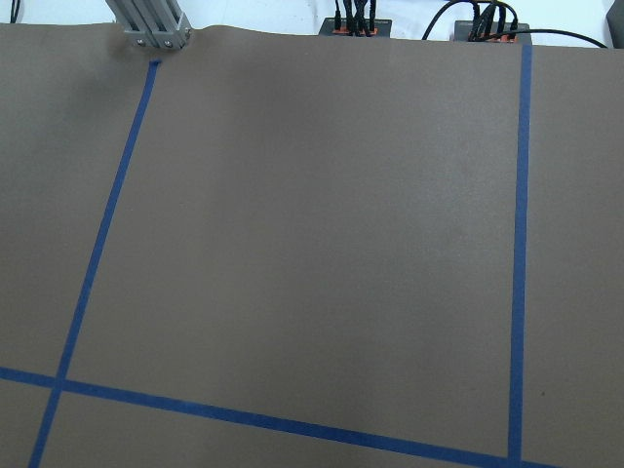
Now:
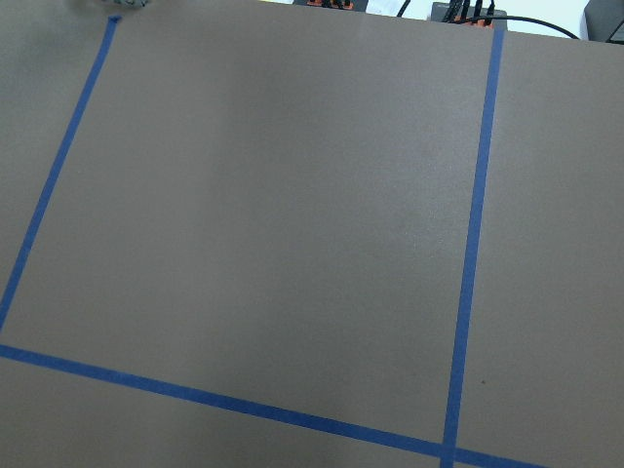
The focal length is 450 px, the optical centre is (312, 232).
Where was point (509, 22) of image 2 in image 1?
[533, 35]
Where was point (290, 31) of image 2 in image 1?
[322, 62]
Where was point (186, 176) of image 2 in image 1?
[234, 208]
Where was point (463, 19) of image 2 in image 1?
[487, 36]
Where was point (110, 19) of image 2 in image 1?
[151, 64]
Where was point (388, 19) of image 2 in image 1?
[416, 44]
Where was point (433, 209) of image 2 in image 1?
[477, 224]
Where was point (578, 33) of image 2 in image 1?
[603, 40]
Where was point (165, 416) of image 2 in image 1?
[231, 443]
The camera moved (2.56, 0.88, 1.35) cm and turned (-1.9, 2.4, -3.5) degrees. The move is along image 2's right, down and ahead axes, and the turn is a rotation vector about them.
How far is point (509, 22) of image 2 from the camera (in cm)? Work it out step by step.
Same point in image 1: (533, 35)
Lens distortion: small
Corrected for the turn = (533, 35) rotated by (1.9, -2.4, 3.5) degrees = (525, 34)
Parallax in x = 525 - 509 = 16 px
Pixels from centre = 525 - 312 = 213 px
Depth = (focal length * move right - pixels from centre * move ahead) / parallax = (450 * 2.56 - 213 * 1.35) / 16 = (1152 - 287.55) / 16 = 864.45 / 16 = 54.0 cm
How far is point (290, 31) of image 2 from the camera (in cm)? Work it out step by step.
Same point in image 1: (322, 62)
Lens distortion: small
Corrected for the turn = (322, 62) rotated by (1.9, -2.4, 3.5) degrees = (314, 45)
Parallax in x = 314 - 290 = 24 px
Pixels from centre = 314 - 312 = 2 px
Depth = (focal length * move right - pixels from centre * move ahead) / parallax = (450 * 2.56 - 2 * 1.35) / 24 = (1152 - 2.7) / 24 = 1149.3 / 24 = 47.9 cm
